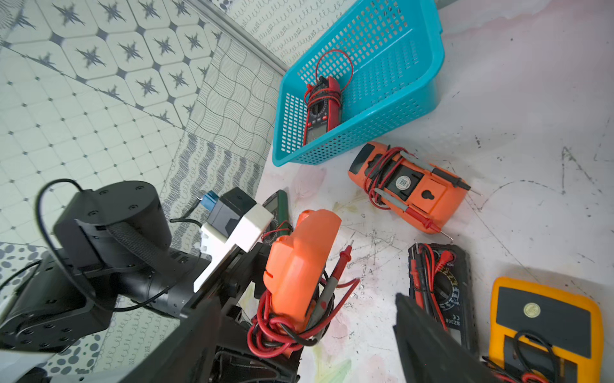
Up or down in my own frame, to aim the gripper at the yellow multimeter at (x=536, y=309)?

down

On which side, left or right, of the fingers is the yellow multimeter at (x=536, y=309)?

right

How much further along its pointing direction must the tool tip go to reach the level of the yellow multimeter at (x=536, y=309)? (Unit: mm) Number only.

67

